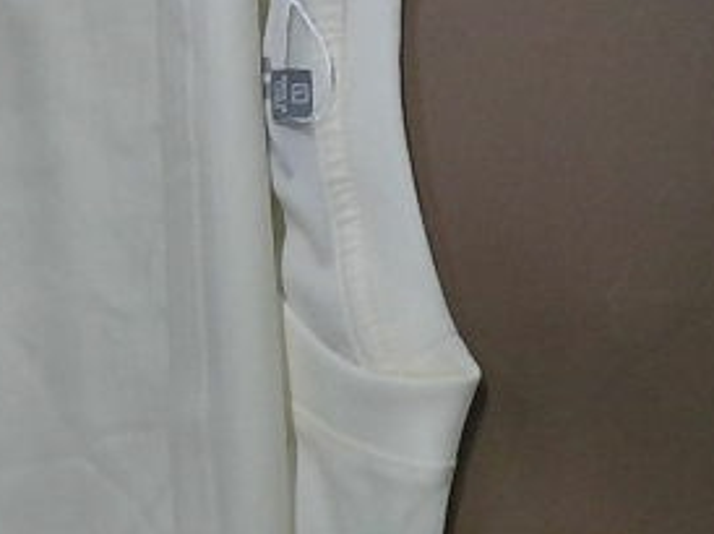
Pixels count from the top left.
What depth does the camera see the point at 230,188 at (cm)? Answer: Approximately 34.5 centimetres.
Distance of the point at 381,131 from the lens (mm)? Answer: It's about 318 millimetres away.
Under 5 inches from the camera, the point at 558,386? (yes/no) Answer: no
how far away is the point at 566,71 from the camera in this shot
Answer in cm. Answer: The depth is 28.8 centimetres.
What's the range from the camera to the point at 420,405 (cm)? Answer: 30.3 centimetres or so.
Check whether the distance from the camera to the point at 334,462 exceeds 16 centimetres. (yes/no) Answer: yes
